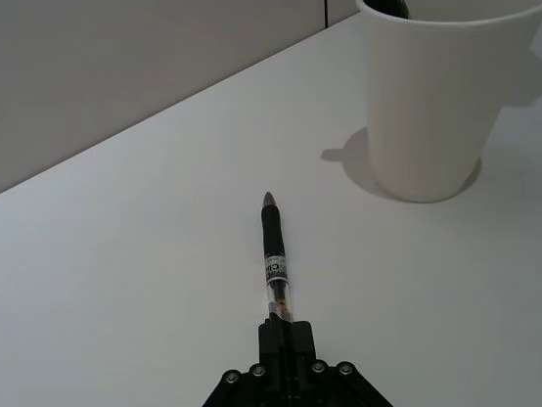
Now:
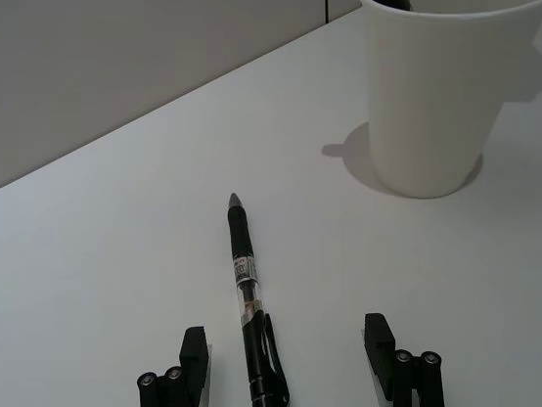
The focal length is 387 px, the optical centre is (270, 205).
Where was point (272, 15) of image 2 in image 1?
[272, 20]
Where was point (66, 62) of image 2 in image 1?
[67, 67]
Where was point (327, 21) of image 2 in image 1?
[326, 25]
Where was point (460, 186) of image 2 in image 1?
[459, 190]
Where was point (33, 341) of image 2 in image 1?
[34, 346]
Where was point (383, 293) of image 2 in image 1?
[382, 298]
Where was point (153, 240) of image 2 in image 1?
[153, 244]
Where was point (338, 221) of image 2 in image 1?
[337, 226]
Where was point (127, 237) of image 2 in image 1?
[128, 241]
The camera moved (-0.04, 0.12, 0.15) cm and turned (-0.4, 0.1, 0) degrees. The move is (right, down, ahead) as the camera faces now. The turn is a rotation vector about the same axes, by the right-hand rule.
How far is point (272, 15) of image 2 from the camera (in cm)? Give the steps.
Match in image 1: (272, 20)
Lens distortion: small
Without the rotation = (272, 20) rotated by (0.4, -0.1, 0) degrees = (271, 17)
Disparity in y = 17 − 15 = 2 px, too small to triangulate
Depth by eye ≈ 40.2 cm
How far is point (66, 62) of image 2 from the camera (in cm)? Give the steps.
Match in image 1: (67, 67)
Lens distortion: small
Without the rotation = (67, 67) rotated by (0.4, -0.1, 0) degrees = (66, 64)
Disparity in y = 64 − 62 = 2 px, too small to triangulate
Depth by eye ≈ 29.1 cm
